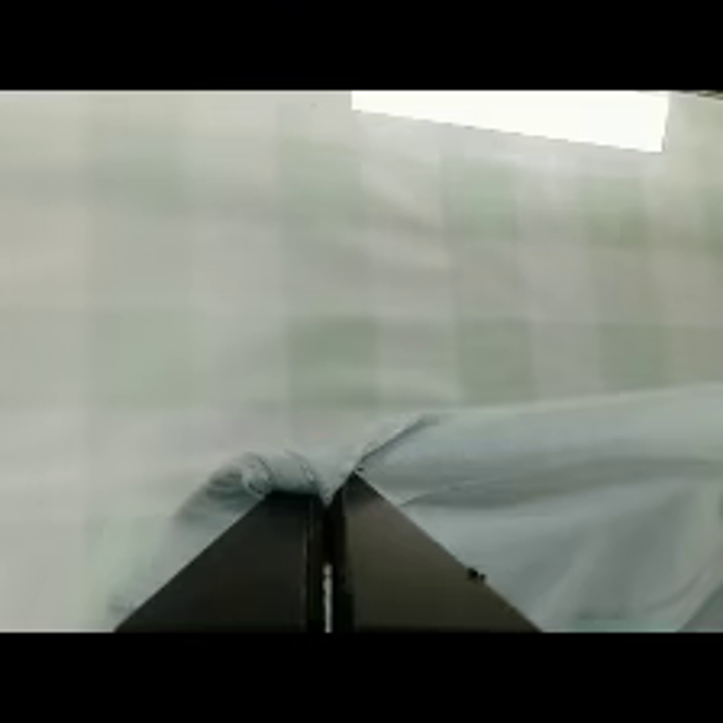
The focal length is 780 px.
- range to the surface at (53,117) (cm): 30.0
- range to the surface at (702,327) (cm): 38.9
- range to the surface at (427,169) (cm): 35.5
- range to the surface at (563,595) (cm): 32.8
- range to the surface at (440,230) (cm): 35.0
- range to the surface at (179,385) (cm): 29.4
